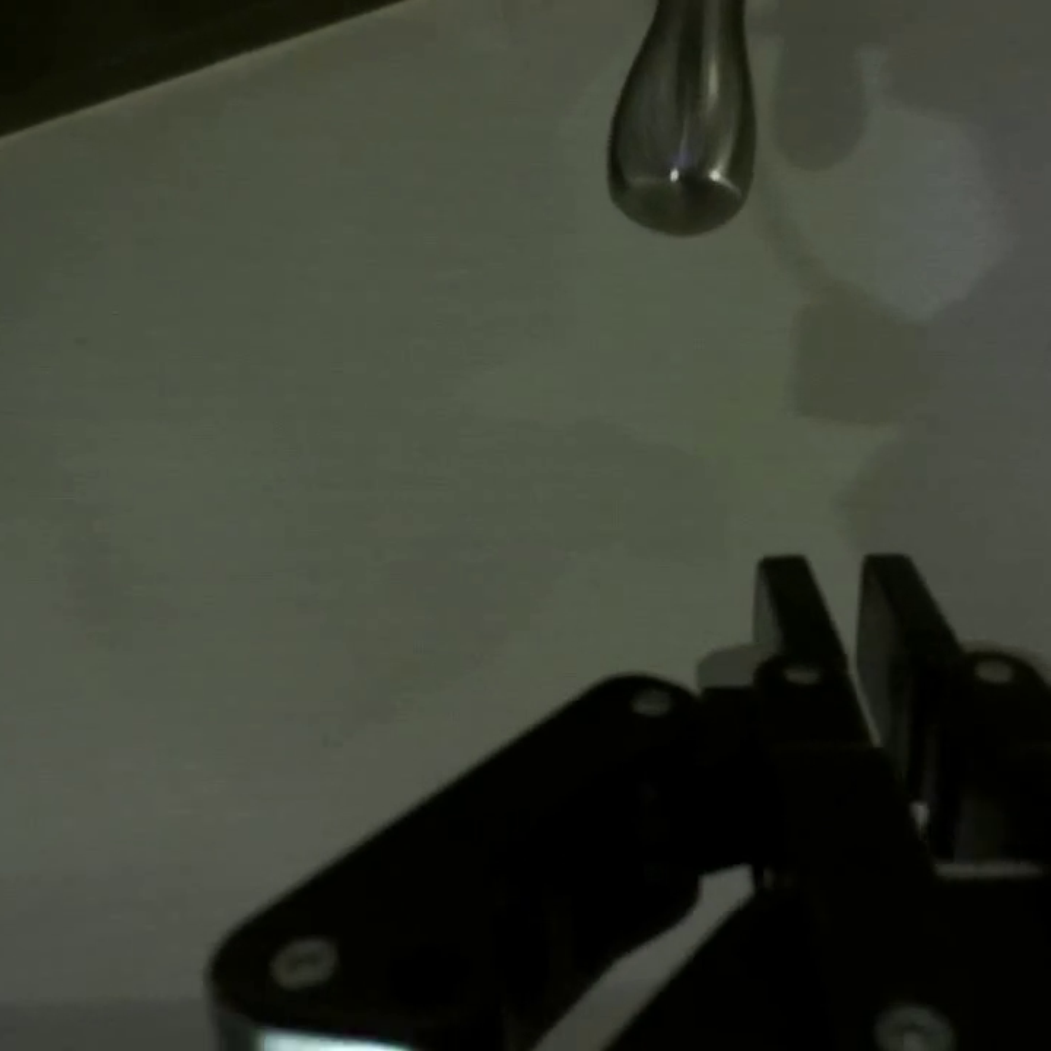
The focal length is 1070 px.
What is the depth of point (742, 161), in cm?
18.3
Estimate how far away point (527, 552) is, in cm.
34.4
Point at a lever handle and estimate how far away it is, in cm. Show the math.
Pixel: (682, 140)
Opposite edges: (615, 117), (753, 117)
Size in pixels = 753 - 615 = 138 px
Real size ~ 2.4 cm
Distance from the camera = focal length * real size / size in pixels = 1070 * 2.4 / 138 = 18.6 cm
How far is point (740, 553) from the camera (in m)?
0.33
